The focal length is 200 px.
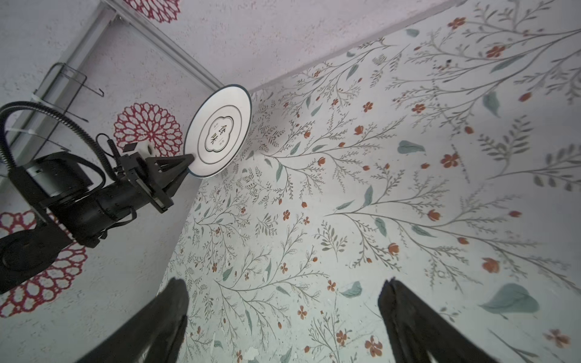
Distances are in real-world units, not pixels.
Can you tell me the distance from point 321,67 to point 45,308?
81.4 centimetres

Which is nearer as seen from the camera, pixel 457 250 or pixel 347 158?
pixel 457 250

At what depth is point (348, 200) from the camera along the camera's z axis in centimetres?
28.8

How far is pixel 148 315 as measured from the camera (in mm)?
72

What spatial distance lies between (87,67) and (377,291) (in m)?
0.746

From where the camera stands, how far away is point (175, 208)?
0.653 meters

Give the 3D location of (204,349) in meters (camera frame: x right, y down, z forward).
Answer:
(-0.149, 0.286, 0.362)

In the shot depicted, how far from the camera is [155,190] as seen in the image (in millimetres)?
340

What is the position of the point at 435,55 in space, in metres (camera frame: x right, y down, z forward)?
(0.207, -0.159, 0.283)

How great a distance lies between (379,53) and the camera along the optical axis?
0.352m

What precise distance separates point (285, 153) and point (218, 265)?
0.858ft

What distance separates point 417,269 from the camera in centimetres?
21.0

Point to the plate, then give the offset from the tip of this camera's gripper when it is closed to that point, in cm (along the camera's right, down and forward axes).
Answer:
(220, 132), offset (-13.1, -13.4, 30.1)

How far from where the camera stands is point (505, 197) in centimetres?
18.7

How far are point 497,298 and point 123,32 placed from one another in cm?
85.0

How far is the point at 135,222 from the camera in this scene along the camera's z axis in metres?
0.581

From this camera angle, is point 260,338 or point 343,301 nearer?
point 343,301

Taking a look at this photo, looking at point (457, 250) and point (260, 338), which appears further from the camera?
point (260, 338)
